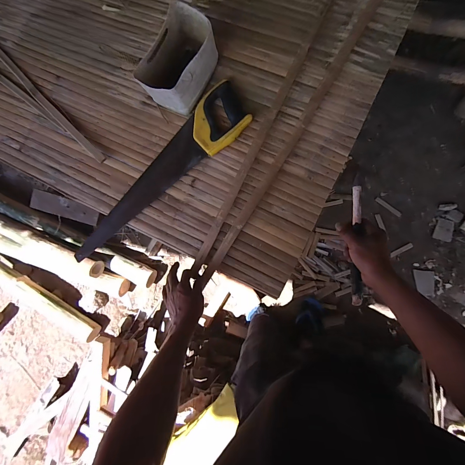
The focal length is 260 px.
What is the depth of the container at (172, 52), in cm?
63.8
